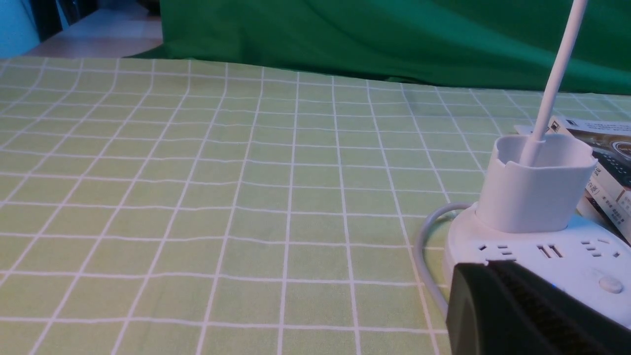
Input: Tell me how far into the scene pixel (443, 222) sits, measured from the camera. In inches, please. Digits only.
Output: 14.8
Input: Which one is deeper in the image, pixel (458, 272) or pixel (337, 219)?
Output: pixel (337, 219)
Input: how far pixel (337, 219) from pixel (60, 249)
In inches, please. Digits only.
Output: 8.5
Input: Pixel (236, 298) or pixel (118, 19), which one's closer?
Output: pixel (236, 298)
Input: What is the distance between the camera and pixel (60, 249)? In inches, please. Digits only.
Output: 13.5
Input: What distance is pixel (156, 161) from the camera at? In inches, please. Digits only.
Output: 17.3
